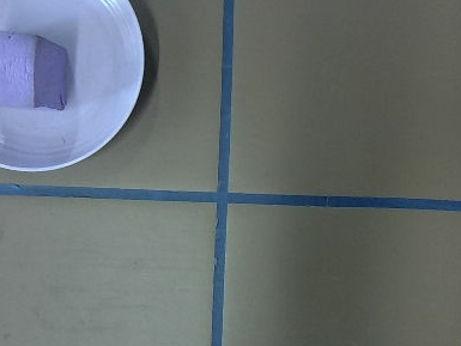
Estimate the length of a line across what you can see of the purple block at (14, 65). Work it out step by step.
Real size: about 6.0 cm
Edge pixels: (11, 107), (17, 33)
Size in pixels = sqrt((17 - 11)^2 + (107 - 33)^2) = 74 px
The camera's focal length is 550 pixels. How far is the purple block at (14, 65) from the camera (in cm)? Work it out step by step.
Depth = focal length * real size / size in pixels = 550 * 6.0 / 74 = 44.6 cm
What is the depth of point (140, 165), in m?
0.51
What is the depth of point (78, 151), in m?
0.50
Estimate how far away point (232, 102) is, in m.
0.51
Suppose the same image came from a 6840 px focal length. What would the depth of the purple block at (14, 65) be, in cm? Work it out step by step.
Depth = focal length * real size / size in pixels = 6840 * 6.0 / 74 = 554.6 cm
